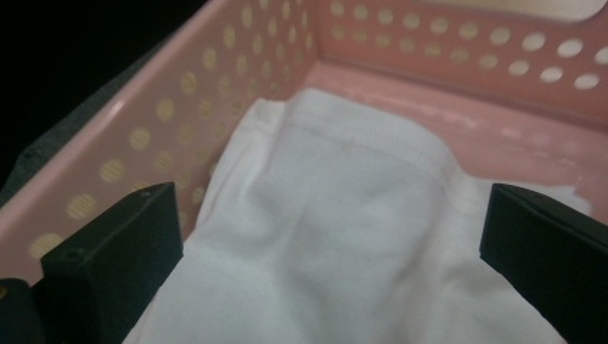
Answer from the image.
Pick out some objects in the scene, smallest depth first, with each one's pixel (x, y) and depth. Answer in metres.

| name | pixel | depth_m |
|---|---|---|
| white cloth | [323, 218] | 0.122 |
| pink plastic basket | [524, 98] | 0.173 |

